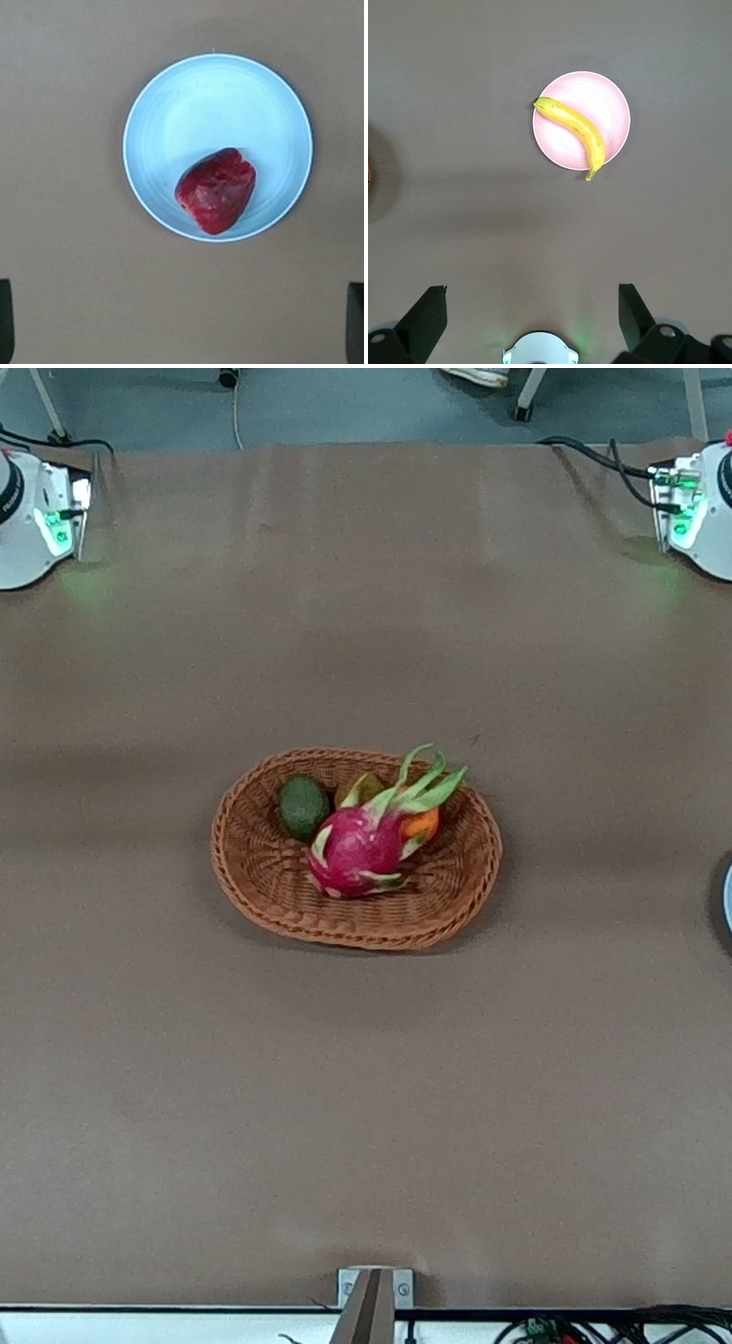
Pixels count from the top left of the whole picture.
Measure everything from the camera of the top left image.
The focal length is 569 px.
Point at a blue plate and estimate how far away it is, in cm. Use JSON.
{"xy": [247, 102], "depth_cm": 61.4}
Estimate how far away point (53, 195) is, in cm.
62.7
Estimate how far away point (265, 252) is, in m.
0.62
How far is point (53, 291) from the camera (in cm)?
63.1
